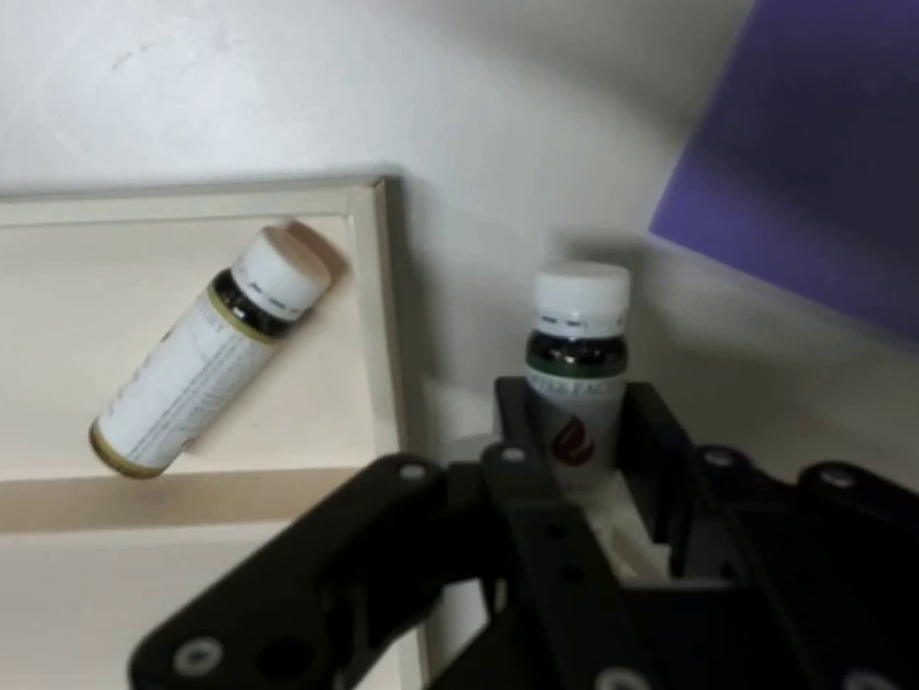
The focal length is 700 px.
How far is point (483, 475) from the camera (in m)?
0.12
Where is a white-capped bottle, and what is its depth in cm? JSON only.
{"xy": [190, 384], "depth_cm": 17.9}
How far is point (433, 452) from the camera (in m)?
0.21
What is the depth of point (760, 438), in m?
0.21
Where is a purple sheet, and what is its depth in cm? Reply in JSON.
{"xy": [869, 173], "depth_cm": 18.2}
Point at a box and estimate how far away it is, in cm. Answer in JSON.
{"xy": [385, 317], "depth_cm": 17.5}
